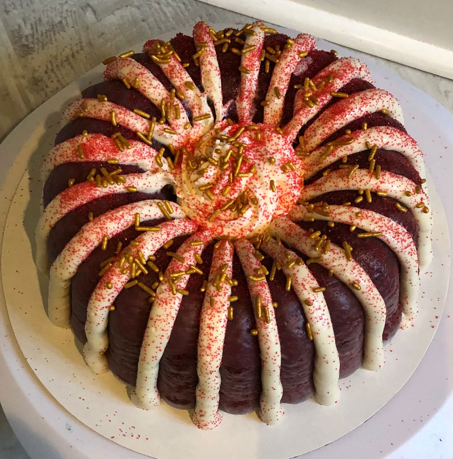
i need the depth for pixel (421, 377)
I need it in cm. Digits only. 49.9
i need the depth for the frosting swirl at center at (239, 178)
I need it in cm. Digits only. 47.1
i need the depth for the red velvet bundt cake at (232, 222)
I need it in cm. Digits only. 47.0
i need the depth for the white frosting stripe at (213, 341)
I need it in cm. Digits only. 43.9
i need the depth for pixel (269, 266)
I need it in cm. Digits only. 45.5
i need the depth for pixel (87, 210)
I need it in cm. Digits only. 46.6
